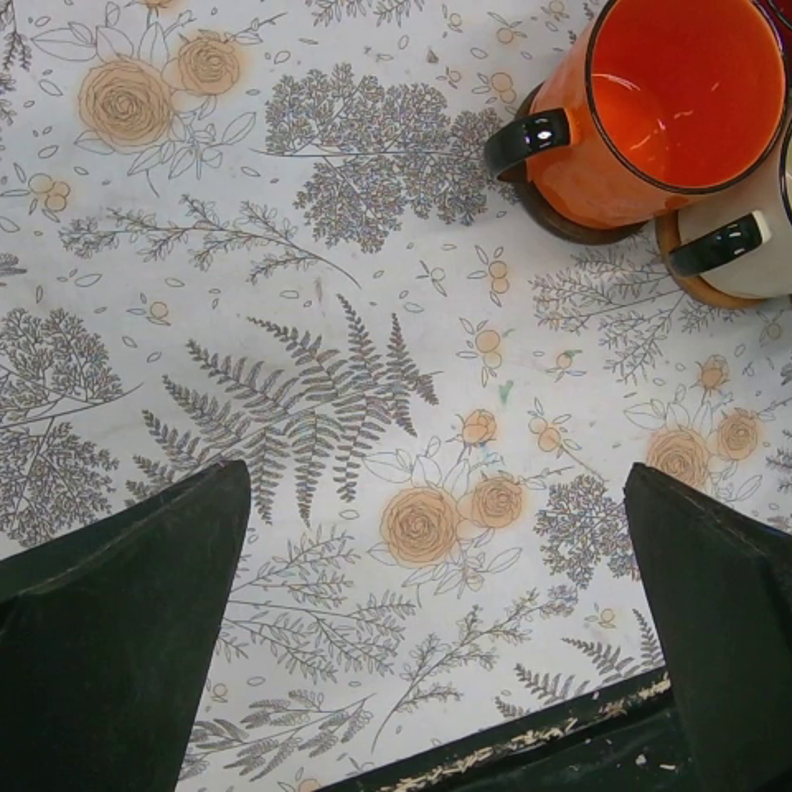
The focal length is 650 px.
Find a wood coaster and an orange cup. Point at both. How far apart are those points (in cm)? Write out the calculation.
Wood coaster: at (667, 231), depth ≈ 34.8 cm
Orange cup: at (660, 111), depth ≈ 32.5 cm
Offset in the image plane ≈ 5.6 cm
Depth offset = 34.8 - 32.5 = 2.3 cm
Straight-line distance = sqrt(offset in the image plane^2 + depth offset^2) = sqrt(5.6^2 + 2.3^2) = 6.1 cm
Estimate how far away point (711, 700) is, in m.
0.104
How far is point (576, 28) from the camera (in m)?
0.338
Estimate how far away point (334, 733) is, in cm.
31.6
